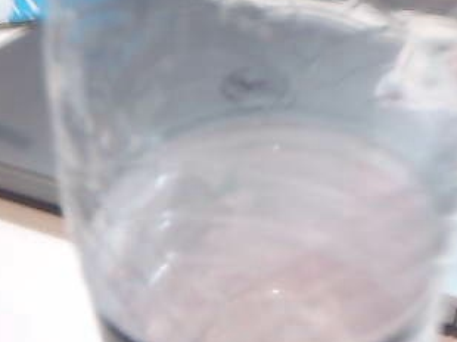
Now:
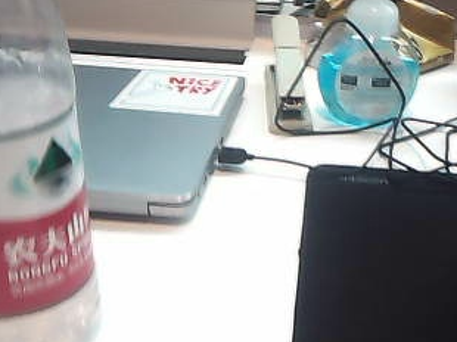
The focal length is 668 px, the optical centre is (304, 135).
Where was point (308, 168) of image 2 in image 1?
out of view
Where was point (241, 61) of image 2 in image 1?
out of view
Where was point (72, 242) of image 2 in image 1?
out of view
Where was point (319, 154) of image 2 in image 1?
out of view
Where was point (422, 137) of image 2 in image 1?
out of view
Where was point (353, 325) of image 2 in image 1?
out of view
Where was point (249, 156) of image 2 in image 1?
out of view
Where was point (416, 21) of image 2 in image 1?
out of view
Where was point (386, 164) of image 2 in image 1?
out of view
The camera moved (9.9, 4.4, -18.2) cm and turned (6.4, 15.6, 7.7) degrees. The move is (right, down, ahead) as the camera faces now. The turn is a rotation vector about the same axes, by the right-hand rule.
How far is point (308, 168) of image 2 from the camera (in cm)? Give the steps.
Same point in image 1: out of view, so can't triangulate
Estimated depth ≈ 50.9 cm
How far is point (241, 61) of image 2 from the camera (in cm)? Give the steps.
Same point in image 1: out of view, so can't triangulate
Estimated depth ≈ 72.8 cm
